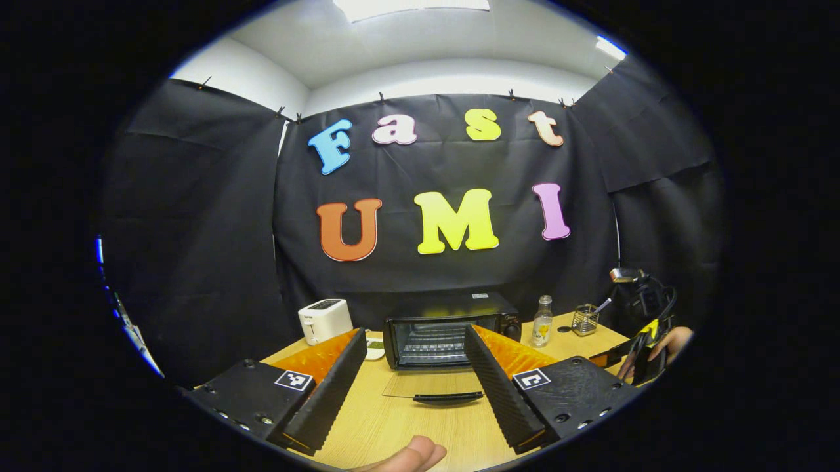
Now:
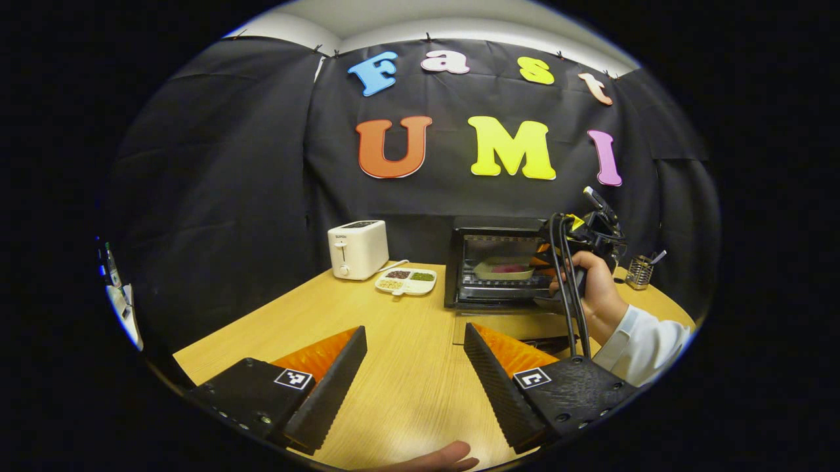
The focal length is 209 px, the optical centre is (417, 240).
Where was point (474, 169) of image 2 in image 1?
[420, 249]
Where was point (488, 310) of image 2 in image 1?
[424, 370]
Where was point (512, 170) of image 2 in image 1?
[455, 245]
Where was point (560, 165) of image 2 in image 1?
[503, 231]
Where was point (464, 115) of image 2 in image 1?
[410, 192]
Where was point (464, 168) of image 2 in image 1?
[412, 248]
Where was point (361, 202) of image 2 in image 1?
[326, 281]
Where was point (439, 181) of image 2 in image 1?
[390, 261]
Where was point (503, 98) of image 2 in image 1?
[447, 167]
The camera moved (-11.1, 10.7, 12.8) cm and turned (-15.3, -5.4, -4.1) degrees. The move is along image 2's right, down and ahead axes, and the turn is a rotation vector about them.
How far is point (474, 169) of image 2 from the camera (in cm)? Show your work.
Match in image 1: (420, 249)
Lens distortion: too large to triangulate
Estimated depth ~ 71.4 cm
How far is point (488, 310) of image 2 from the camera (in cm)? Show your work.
Match in image 1: (424, 370)
Lens distortion: too large to triangulate
Estimated depth ~ 41.2 cm
